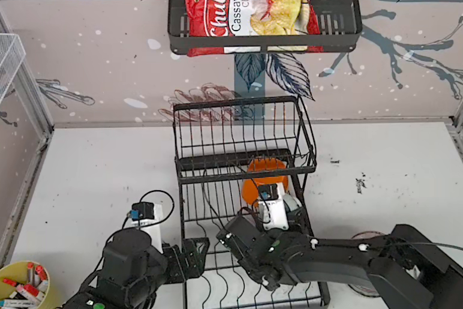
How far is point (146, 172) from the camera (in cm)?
114.7
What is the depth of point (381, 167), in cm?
114.6
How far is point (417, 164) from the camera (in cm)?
116.2
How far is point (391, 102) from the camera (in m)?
1.224
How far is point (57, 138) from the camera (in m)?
1.229
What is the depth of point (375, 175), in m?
1.112
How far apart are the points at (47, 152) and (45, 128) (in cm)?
9.0
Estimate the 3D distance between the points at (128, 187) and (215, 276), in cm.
33.5
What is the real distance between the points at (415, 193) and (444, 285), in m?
0.587
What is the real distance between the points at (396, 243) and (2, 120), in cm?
95.6
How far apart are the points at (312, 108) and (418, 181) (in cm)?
34.5
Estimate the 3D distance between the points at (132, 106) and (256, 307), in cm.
66.2
